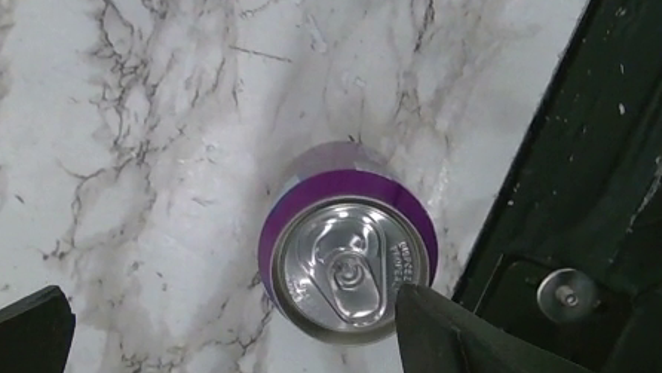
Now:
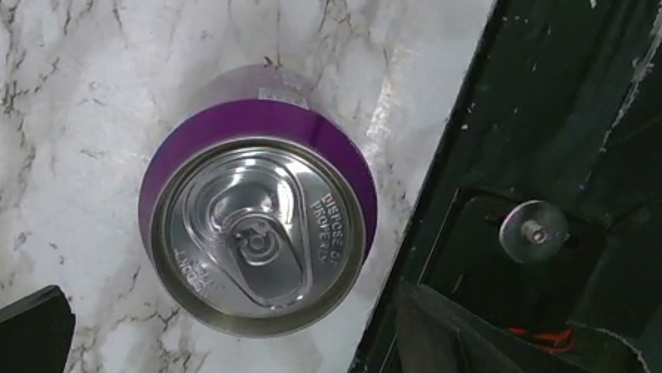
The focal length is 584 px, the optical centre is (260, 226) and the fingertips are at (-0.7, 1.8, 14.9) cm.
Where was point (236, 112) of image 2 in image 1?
[339, 177]
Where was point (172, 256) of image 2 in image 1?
[284, 280]
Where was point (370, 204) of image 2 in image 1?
[434, 255]
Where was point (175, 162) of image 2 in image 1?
[293, 211]
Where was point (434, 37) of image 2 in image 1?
[487, 129]
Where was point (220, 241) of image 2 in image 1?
[321, 270]
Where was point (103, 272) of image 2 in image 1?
[197, 300]
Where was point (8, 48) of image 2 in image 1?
[146, 114]
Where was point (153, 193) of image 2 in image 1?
[276, 232]
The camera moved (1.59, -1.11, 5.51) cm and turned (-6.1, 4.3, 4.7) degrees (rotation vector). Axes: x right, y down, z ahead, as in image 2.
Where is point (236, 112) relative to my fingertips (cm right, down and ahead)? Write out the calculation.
Match in image 1: (339, 177)
Lens distortion: small
Without the rotation = (339, 177) rotated by (6.1, -4.3, -4.7) degrees = (289, 110)
Parallax in x = 289 − 236 = 53 px
Pixels from centre = 289 − 260 = 29 px
Depth = (focal length × move right − pixels from centre × move ahead) / parallax = (584 × 1.59 − 29 × 5.51) / 53 = (928.56 − 159.79) / 53 = 768.77 / 53 = 14.5 cm
Right of the camera = (x − centre x) × depth / focal length = (236 − 260) × 14.5 / 584 = -0.6 cm
Down from the camera = (y − centre y) × depth / focal length = (112 − 226) × 14.5 / 584 = -2.8 cm
From the fingertips = (right, down, depth) − fingertips = (-0.6, -2.8, 14.5) − (-0.7, 1.8, 14.9) = (0.1, -4.6, -0.4) cm
Would the fingertips close on that exact spot? no
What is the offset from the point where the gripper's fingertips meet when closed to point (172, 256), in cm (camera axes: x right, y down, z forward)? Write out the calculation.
Match in image 1: (284, 280)
Lens distortion: small
Without the rotation = (284, 280) rotated by (6.1, -4.3, -4.7) degrees = (242, 217)
Parallax in x = 242 − 172 = 70 px
Pixels from centre = 242 − 260 = -18 px
Depth = (focal length × move right − pixels from centre × move ahead) / parallax = (584 × 1.59 − (-18) × 5.51) / 70 = (928.56 − (-99.18)) / 70 = 1027.74 / 70 = 14.7 cm
Right of the camera = (x − centre x) × depth / focal length = (172 − 260) × 14.7 / 584 = -2.2 cm
Down from the camera = (y − centre y) × depth / focal length = (256 − 226) × 14.7 / 584 = 0.8 cm
From the fingertips = (right, down, depth) − fingertips = (-2.2, 0.8, 14.7) − (-0.7, 1.8, 14.9) = (-1.5, -1.0, -0.2) cm
Would the fingertips close on that exact spot? maybe
